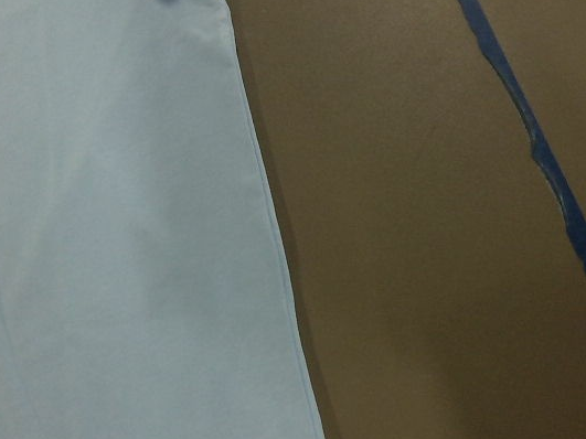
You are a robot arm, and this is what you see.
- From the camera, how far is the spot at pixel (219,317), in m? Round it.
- 0.28 m
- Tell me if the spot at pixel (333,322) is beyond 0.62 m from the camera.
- no
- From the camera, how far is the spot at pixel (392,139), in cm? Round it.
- 28 cm
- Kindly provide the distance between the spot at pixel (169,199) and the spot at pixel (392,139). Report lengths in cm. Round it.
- 14 cm
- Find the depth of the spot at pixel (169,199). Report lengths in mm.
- 314 mm
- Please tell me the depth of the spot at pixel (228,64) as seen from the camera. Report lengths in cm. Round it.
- 33 cm
